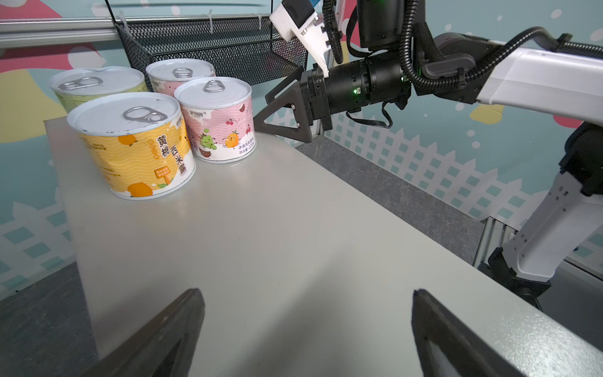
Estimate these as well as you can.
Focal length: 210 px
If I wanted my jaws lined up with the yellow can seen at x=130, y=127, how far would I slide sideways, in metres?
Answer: Close to 0.130 m left.
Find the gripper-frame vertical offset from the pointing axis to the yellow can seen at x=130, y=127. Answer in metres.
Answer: Move the gripper 0.051 m up.
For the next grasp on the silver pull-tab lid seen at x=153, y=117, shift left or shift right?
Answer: Should be left.
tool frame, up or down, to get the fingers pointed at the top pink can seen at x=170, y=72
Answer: Move up.
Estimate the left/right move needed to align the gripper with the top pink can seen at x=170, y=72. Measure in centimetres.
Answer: Something like 15.7 cm left.
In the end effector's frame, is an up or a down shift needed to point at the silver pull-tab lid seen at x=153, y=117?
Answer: It's up.
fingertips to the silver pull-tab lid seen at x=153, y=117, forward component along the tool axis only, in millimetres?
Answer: Around 118 mm to go.
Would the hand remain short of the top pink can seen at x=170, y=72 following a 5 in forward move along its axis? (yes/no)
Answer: yes
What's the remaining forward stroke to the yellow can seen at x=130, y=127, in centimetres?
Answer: That'd be 9.9 cm.
